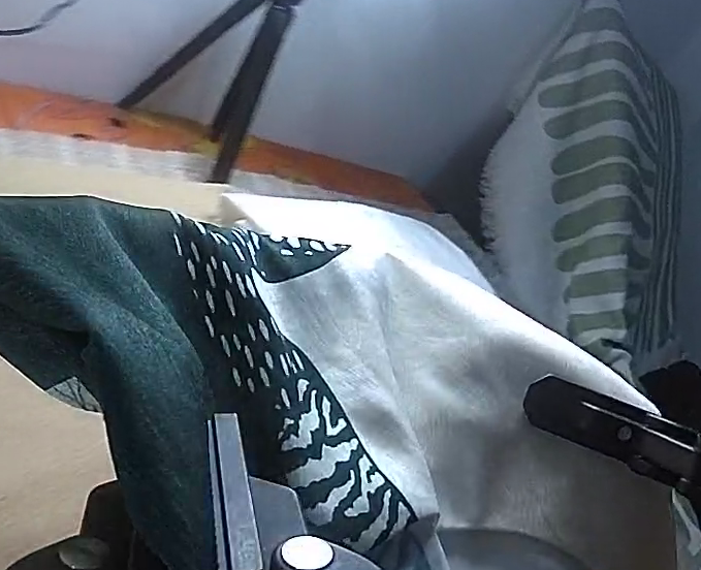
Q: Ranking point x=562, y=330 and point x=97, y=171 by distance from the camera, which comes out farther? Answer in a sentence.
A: Point x=562, y=330 is further.
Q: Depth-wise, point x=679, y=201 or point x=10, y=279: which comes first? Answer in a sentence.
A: Point x=10, y=279 is nearer.
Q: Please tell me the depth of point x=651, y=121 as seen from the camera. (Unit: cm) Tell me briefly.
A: Depth: 90.4 centimeters.
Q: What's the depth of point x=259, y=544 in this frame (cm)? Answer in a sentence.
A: I'd estimate 8.5 centimeters.
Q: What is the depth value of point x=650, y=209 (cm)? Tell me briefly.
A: 91.3 centimeters.
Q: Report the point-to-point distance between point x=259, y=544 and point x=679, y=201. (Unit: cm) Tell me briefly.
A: About 120.5 centimeters.
